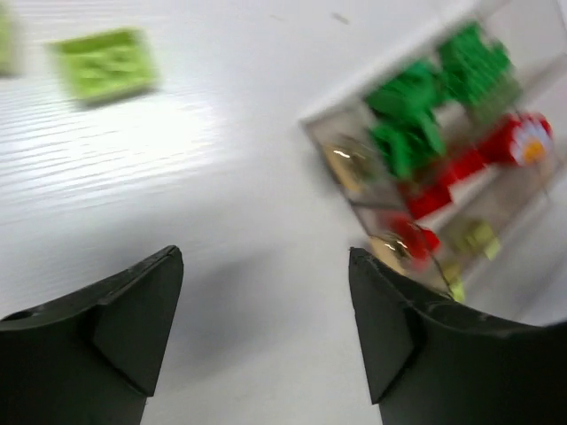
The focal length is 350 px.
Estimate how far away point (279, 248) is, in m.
0.271
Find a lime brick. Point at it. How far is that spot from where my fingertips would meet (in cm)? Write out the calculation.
Where the fingertips would meet: pixel (264, 255), depth: about 14.9 cm
Lime brick: pixel (106, 64), depth: about 19.8 cm
Forward = object depth - fingertip depth = 19.8 - 14.9 = 4.9 cm
Right of the fingertips: about -9.3 cm
Down from the fingertips: about -10.4 cm
Distance = sqrt(forward^2 + right^2 + down^2) = sqrt(4.9^2 + (-9.3)^2 + (-10.4)^2) = 14.8 cm
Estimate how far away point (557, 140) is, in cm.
39.0
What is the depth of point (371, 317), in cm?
11.2
